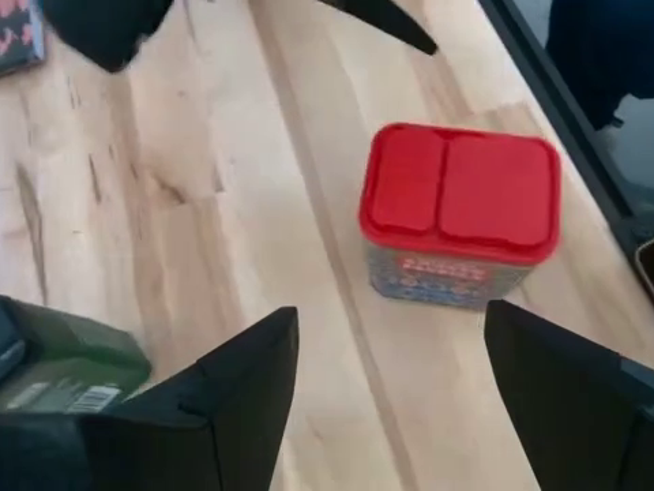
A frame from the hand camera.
Looking at pixel <198, 154> and the tin at <462, 216>, the one further back is pixel <198, 154>.
Out of pixel <226, 419> and pixel <481, 322>, the one further from the camera is pixel <481, 322>.
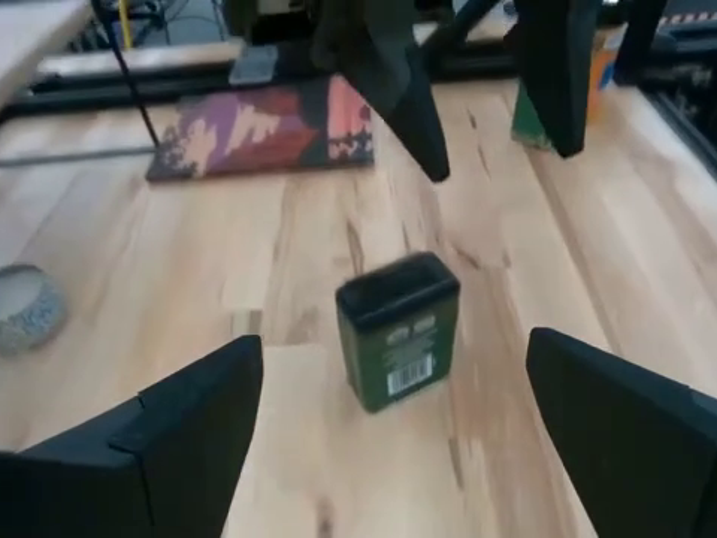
Looking at the dark green square tin at <396, 332> and the small round jar at <11, 305>, the one further back is the small round jar.
Out of pixel <631, 319> and pixel <663, 501>, the one further from the camera is pixel <631, 319>.
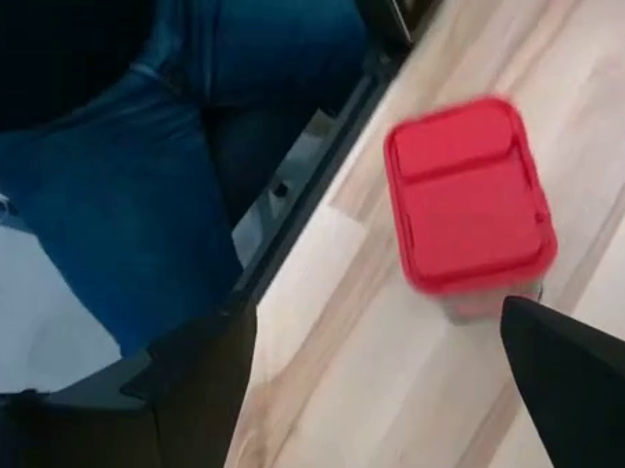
Looking at pixel <324, 328> and the red tin at <470, 207>, the one further back is pixel <324, 328>.
Out of pixel <437, 54> and pixel <327, 457>, the one further from the camera is pixel <437, 54>.
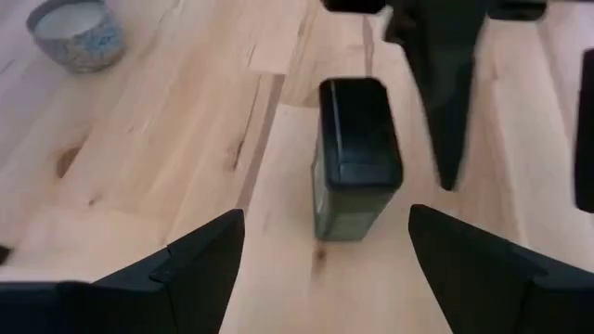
Looking at pixel <125, 95> and the square tin at <355, 158>, the one further back is pixel <125, 95>.
Out of pixel <204, 164> and pixel <205, 255>, the one further from the camera is pixel <204, 164>.
